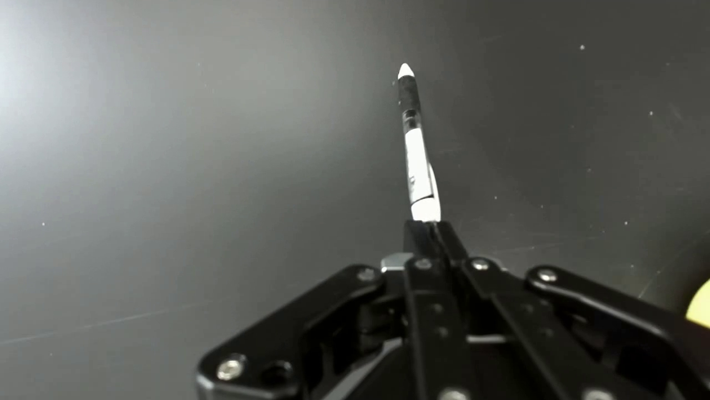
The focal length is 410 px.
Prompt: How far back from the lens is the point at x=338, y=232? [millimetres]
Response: 259 mm

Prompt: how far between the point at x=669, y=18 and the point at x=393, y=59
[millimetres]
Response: 181 mm

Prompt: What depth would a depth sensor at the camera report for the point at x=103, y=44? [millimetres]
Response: 262 mm

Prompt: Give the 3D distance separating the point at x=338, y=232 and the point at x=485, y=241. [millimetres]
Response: 94 mm

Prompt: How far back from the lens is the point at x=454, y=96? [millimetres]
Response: 261 mm

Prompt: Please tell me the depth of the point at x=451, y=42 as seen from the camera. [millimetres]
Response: 263 mm

